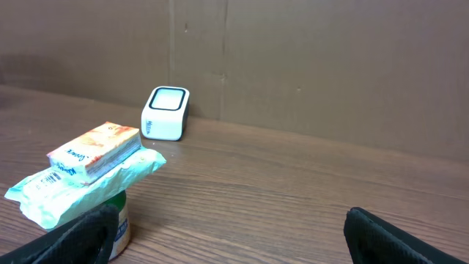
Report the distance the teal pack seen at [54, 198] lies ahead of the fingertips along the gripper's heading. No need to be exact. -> Estimated 4 in.
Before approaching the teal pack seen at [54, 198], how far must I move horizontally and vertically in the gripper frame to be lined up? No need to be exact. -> You'd move 6 in left and 3 in down.
